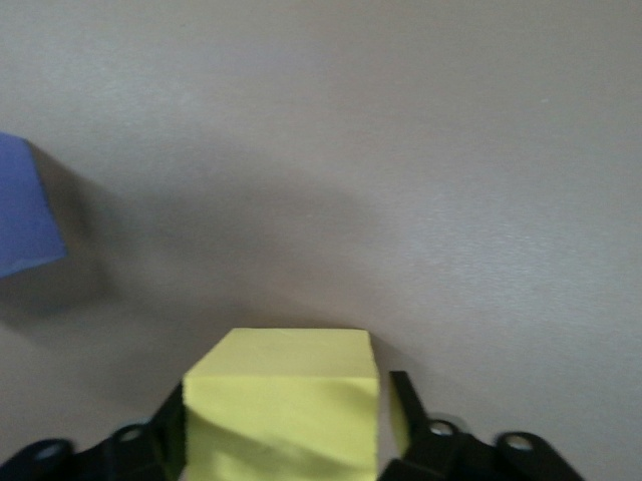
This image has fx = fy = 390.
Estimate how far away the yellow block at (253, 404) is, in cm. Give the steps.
Physical size ≈ 5.9 cm
Endpoints: (186, 404), (376, 404)
Size in the image = 376 − 186 = 190 px
Depth = focal length × physical size / size in the image = 390 × 5.9 / 190 = 12.1 cm
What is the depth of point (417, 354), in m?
0.178
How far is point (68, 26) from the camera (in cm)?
18.0
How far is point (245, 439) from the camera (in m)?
0.116
